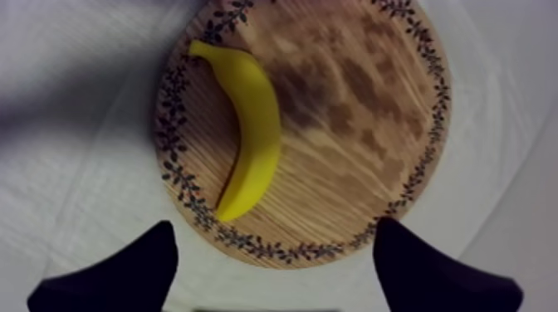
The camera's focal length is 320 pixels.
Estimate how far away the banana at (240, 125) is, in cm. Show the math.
Physical size ≈ 12.5 cm
Edges: (228, 48), (254, 206)
Size in the image = √((254 - 228)² + (206 - 48)²) = 160 px
Depth = focal length · physical size / size in the image = 320 · 12.5 / 160 = 25.0 cm
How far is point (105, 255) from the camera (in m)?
0.27
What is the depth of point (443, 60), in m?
0.30
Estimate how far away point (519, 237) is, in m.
0.42
